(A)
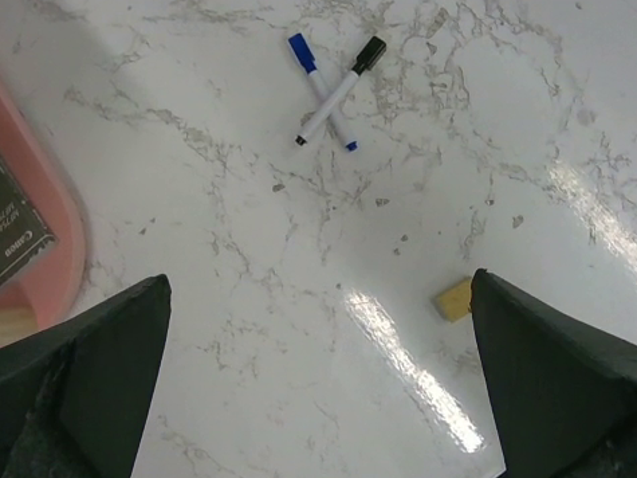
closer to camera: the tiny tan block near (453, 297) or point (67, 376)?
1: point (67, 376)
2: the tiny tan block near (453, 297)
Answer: 1
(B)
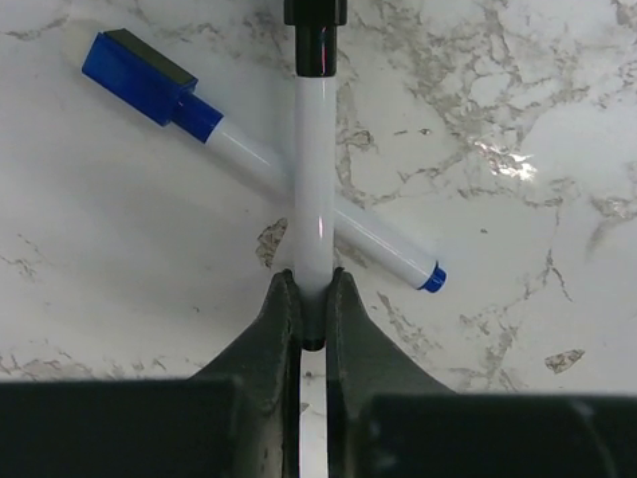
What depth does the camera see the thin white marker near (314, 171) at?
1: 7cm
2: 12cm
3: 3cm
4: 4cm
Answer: 2
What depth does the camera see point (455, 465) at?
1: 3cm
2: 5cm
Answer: 1
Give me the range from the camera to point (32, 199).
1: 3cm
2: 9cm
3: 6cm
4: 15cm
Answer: 4
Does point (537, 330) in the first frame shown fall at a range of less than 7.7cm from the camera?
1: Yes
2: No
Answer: 2
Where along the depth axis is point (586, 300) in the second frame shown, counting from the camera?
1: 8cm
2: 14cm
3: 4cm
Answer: 2
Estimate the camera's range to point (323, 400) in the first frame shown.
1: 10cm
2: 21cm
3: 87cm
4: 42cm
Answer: 4
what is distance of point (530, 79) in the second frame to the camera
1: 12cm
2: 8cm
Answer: 1
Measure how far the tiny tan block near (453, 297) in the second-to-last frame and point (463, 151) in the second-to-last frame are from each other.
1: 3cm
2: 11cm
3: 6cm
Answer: 2
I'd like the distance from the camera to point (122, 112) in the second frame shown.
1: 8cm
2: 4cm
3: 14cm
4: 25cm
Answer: 3
